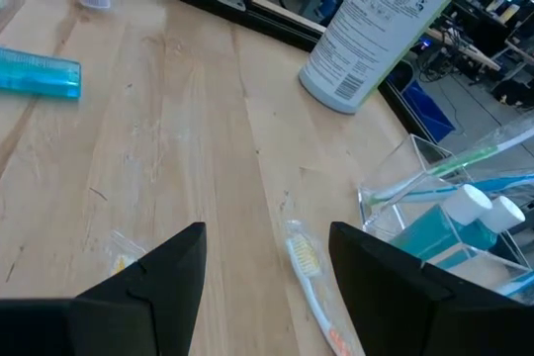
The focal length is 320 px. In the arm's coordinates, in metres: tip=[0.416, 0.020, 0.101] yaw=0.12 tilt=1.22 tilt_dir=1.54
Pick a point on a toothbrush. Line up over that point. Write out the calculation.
Toothbrush: pixel (307, 275)
Spot straight below the gripper: (185, 341)
Offset right in the image ≈ 0.086 m
Offset up in the image ≈ 0.058 m
Image right, in the arm's axes = (cos(yaw), sin(yaw)) = (cos(0.12), sin(0.12)) = (0.993, 0.120)
Image up, in the arm's axes = (-sin(yaw), cos(yaw)) = (-0.120, 0.993)
Move = offset right × image right + offset up × image up = 0.086 × (0.993, 0.120) + 0.058 × (-0.120, 0.993) = (0.078, 0.068) m
Target = tip + move = (0.416, 0.020) + (0.078, 0.068) = (0.494, 0.088) m
Distance to move = √(0.078² + 0.068²) = 0.103 m
Lined up before moving (within 0.02 m)? 0.103 ≥ 0.02, so no
